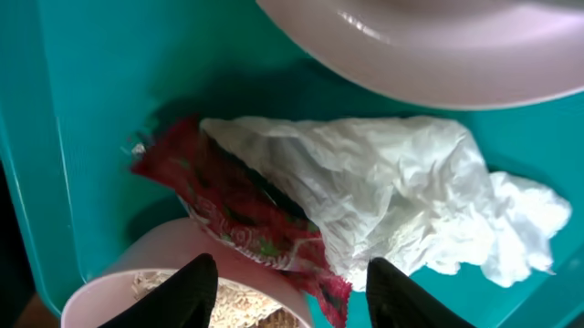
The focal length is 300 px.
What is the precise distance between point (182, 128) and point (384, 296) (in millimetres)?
99

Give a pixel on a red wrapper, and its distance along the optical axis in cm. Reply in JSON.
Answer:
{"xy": [246, 219], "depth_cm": 12.0}

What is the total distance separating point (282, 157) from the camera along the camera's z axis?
0.12 meters

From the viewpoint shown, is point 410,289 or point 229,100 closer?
point 410,289

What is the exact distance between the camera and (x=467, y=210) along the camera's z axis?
0.13 meters

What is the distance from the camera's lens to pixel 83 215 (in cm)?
16.0

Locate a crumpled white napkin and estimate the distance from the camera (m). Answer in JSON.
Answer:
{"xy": [392, 197], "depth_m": 0.129}

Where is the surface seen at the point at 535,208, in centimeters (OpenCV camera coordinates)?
(11.7, 2.1, 14.1)

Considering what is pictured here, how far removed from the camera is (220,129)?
0.12 metres

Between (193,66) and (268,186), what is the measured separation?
0.06m

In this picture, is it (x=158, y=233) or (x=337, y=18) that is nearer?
(x=337, y=18)

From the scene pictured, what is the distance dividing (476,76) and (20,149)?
18.8 centimetres

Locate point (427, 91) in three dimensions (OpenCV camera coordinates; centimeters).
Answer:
(4.7, -2.6, 10.4)

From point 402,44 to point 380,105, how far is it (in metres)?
0.03

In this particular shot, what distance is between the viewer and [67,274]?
0.580 ft

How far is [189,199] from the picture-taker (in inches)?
4.48

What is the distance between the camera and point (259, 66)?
0.391 ft

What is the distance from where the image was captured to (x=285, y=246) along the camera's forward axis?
12.2 centimetres

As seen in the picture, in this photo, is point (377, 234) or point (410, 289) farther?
point (377, 234)
